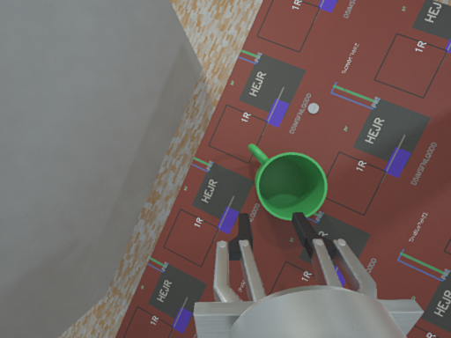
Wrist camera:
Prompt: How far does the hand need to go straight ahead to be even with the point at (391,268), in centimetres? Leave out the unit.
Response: 9.1

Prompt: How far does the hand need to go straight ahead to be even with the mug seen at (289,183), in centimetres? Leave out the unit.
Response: 16.8

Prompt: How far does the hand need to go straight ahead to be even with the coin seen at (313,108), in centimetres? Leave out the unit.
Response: 22.2

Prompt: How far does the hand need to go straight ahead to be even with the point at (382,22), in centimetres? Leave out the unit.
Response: 27.3

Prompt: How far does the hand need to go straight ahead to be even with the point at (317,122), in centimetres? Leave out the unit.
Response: 21.2

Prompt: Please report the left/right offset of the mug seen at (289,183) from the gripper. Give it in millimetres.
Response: right: 75

